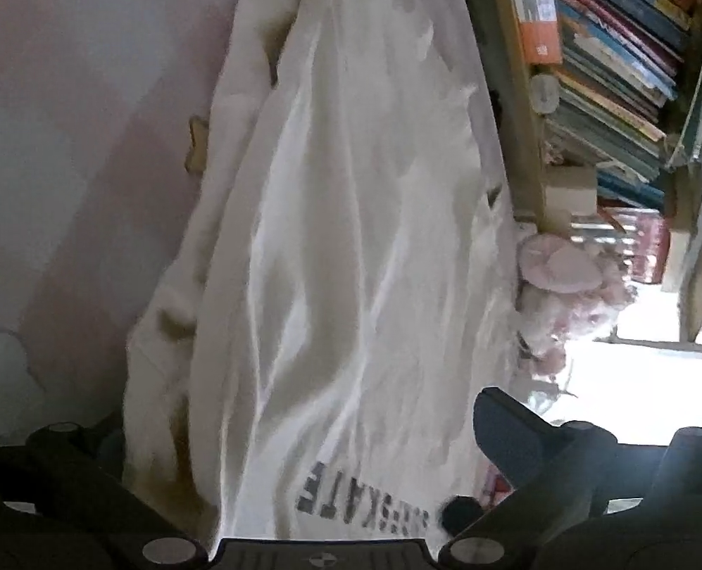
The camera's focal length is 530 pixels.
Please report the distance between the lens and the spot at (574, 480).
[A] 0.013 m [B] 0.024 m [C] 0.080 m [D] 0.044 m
[C] 0.080 m
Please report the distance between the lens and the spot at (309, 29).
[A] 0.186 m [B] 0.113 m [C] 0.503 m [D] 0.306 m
[A] 0.186 m
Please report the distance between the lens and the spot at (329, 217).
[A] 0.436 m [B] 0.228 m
[B] 0.228 m
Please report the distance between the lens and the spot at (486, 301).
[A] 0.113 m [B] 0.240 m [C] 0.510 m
[C] 0.510 m
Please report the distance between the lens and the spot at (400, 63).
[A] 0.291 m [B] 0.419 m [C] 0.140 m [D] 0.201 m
[A] 0.291 m
